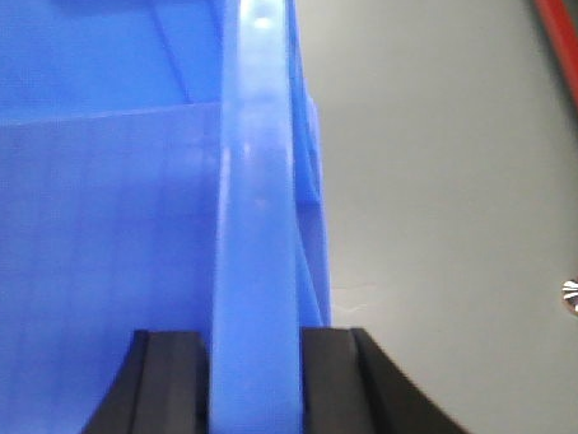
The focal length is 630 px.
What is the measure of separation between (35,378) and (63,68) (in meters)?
0.149

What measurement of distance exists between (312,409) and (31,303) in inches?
9.02

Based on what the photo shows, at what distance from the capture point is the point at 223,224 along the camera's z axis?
0.365 feet

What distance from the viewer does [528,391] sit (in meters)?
1.108

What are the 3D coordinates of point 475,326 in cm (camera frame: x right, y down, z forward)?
(31.9, 18.9, 112.4)

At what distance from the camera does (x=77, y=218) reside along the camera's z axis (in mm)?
311

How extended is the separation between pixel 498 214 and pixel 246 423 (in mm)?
1093

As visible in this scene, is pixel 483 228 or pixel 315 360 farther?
pixel 483 228

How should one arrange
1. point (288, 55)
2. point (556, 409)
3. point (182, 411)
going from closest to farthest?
point (182, 411)
point (288, 55)
point (556, 409)

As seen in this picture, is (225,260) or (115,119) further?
(115,119)

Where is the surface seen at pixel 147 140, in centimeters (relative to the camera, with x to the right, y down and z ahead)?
(-8.0, -4.3, 35.1)

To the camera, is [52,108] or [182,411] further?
[52,108]

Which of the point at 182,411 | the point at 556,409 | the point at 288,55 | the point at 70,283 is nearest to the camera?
the point at 182,411

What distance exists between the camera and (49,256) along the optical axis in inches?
12.18

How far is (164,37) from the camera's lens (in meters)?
0.305

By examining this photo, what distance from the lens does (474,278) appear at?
1.134 metres

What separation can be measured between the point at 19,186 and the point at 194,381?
0.257m

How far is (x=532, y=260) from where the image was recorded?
3.687 feet

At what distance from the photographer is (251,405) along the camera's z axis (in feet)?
0.329

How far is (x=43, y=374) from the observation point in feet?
0.948

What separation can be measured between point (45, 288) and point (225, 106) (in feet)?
0.671

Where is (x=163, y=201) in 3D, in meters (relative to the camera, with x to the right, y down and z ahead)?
(-0.067, -0.008, 0.333)
